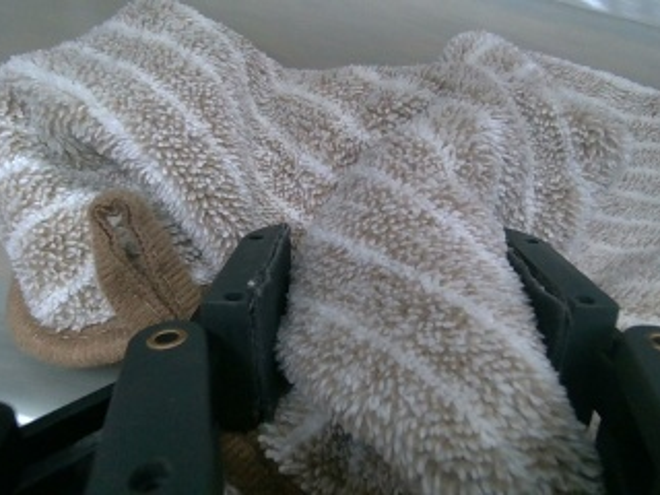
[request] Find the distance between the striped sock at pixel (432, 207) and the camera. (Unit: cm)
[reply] 8.7cm or so.
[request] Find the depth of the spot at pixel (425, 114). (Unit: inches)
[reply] 4.4in from the camera.
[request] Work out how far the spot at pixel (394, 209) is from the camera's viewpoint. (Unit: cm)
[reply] I'd estimate 8.8cm.
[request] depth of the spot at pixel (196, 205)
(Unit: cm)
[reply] The spot at pixel (196, 205) sits about 9.7cm away.
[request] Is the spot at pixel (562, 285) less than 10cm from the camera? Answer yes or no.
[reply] yes
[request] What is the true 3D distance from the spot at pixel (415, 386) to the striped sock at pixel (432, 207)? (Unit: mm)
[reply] Approximately 36mm.
